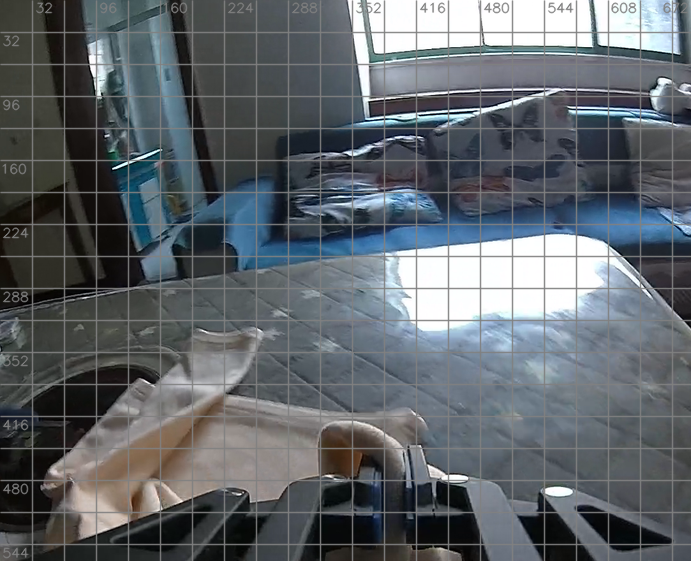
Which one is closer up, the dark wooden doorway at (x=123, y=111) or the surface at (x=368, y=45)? The surface at (x=368, y=45)
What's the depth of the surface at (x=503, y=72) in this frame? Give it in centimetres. 236 cm
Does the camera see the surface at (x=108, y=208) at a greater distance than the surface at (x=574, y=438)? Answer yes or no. Yes
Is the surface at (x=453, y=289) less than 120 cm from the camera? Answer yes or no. Yes
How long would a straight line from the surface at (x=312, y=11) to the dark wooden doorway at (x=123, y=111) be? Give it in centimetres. 252 cm
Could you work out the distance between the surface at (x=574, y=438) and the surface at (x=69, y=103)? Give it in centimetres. 273 cm
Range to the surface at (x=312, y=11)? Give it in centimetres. 186 cm
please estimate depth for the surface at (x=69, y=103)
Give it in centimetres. 214 cm
